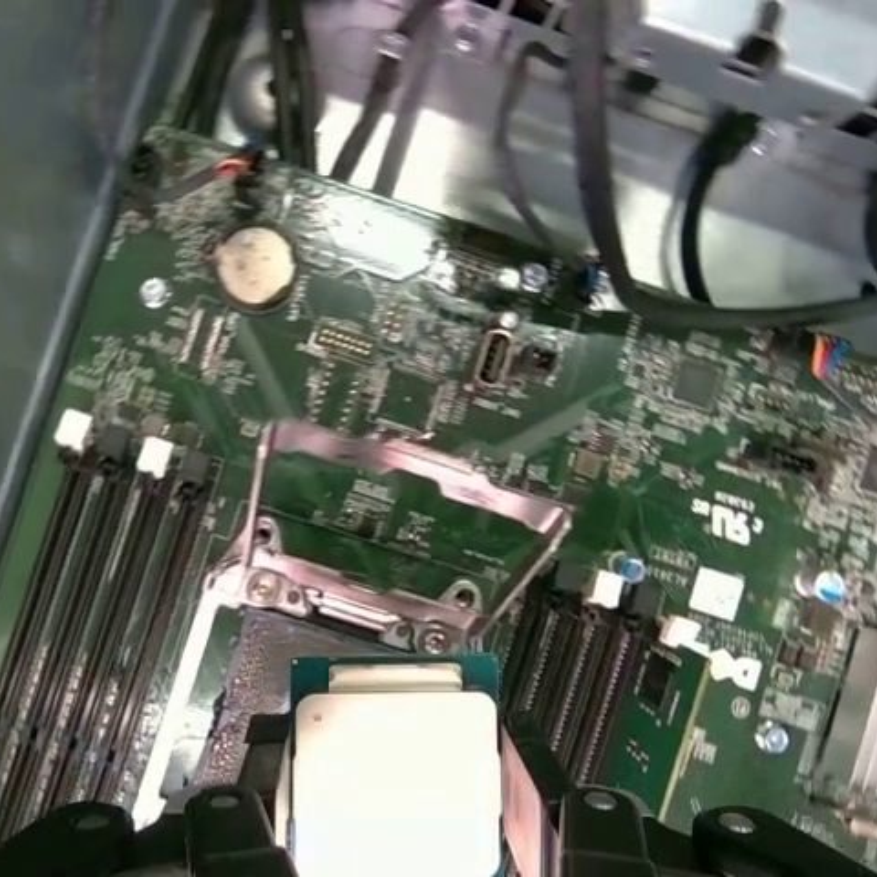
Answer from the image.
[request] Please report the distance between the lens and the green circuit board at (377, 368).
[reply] Approx. 19.3 cm.
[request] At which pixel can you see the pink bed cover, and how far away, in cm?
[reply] No pink bed cover in view, so I can't say.
